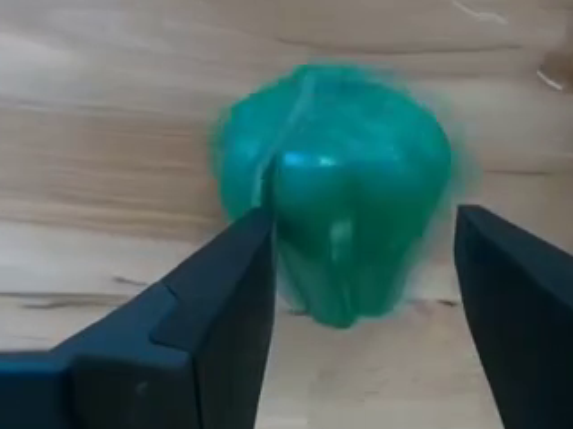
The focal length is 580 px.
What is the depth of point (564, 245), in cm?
15.6
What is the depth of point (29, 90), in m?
0.138
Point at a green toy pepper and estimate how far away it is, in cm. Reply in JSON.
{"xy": [334, 166], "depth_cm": 11.9}
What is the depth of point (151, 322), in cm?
6.4
